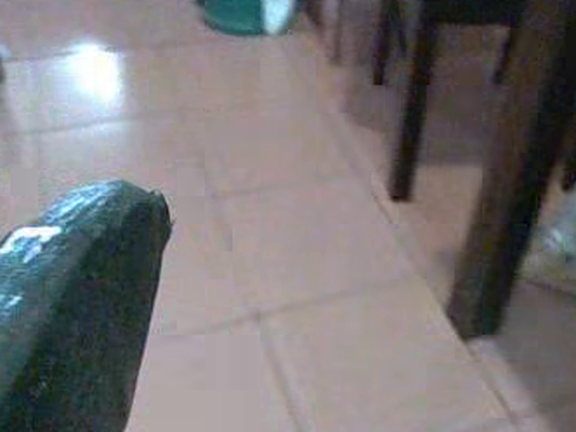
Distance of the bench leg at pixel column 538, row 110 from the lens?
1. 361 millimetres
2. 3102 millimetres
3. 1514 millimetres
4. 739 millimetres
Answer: 4. 739 millimetres
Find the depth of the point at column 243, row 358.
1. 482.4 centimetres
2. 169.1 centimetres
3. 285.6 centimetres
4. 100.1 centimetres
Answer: 4. 100.1 centimetres
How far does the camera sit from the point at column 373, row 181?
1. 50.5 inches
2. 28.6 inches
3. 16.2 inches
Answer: 1. 50.5 inches
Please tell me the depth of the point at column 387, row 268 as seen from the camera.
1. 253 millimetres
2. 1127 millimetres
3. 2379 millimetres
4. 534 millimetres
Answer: 2. 1127 millimetres
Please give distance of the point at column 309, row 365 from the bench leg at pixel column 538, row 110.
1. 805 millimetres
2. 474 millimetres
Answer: 2. 474 millimetres
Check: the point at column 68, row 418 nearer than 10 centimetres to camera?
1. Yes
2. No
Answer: 1. Yes
